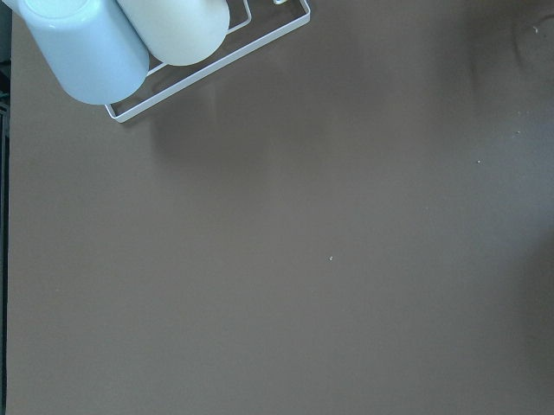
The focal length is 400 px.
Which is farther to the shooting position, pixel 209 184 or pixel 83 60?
pixel 209 184

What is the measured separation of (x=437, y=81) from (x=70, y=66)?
0.33m

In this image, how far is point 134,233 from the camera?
409 millimetres

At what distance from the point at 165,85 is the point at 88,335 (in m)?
0.27

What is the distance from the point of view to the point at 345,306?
390mm

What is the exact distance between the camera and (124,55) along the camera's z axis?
0.992 ft

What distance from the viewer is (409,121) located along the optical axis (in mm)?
401

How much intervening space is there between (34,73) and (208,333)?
0.33m

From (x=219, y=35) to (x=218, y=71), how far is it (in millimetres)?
98

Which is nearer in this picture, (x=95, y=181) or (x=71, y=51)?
(x=71, y=51)

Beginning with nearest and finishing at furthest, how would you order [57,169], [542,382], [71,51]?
[71,51] → [542,382] → [57,169]

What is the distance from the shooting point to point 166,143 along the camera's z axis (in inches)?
16.32

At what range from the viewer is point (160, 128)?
1.366 ft

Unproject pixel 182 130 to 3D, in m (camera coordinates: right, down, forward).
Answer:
(-0.098, -0.082, 0.415)

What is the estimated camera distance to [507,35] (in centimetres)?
40.1

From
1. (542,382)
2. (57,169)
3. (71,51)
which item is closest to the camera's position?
(71,51)

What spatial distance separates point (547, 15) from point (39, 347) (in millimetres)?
611

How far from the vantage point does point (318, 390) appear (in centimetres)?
38.5

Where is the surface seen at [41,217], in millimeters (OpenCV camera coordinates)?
(-244, 8, 416)

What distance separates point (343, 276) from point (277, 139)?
0.496 ft

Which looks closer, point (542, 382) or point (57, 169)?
point (542, 382)

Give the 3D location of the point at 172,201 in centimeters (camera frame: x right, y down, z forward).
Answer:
(-10.6, -0.8, 40.9)

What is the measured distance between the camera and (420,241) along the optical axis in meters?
0.39
